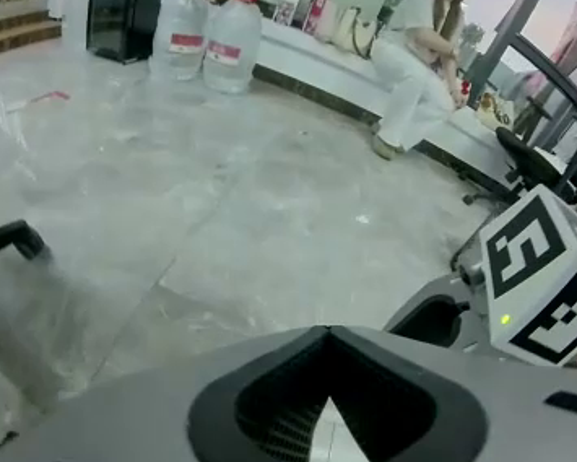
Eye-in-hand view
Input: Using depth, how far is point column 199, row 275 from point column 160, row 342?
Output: About 6.4 inches, straight-line.
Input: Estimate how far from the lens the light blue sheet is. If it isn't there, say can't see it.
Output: can't see it
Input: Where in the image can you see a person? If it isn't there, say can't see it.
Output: column 431, row 39
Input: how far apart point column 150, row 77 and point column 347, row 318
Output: roughly 58.1 inches
